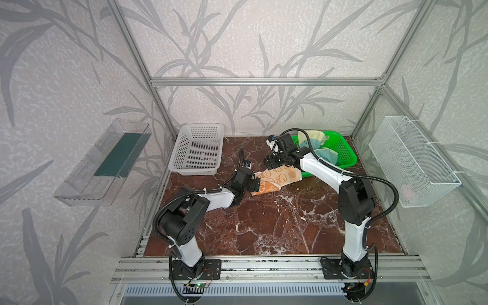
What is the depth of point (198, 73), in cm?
95.4
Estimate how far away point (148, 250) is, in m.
0.811
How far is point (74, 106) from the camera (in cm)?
58.6
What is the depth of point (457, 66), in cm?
63.9
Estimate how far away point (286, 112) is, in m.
1.148
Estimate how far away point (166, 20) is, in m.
0.777
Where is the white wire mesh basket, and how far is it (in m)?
(424, 180), 0.618 m
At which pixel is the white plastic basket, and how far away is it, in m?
(198, 151), 1.156 m
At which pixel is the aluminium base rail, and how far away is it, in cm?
(398, 277), 74.6 cm
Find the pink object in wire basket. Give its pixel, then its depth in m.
(407, 192), 0.769 m
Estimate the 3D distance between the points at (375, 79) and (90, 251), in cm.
142.3
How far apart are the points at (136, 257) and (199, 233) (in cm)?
27.0
